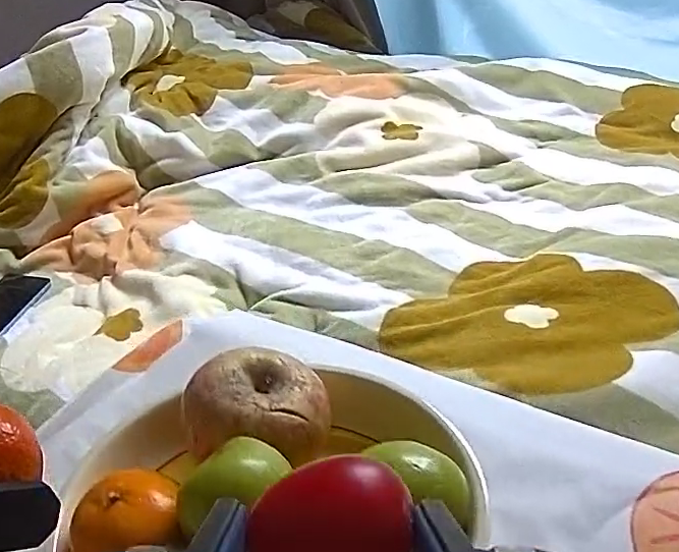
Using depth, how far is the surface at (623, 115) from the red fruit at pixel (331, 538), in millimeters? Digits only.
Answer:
1149
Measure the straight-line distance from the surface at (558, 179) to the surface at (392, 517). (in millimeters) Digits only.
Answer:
950
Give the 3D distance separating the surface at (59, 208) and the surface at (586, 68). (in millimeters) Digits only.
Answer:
918
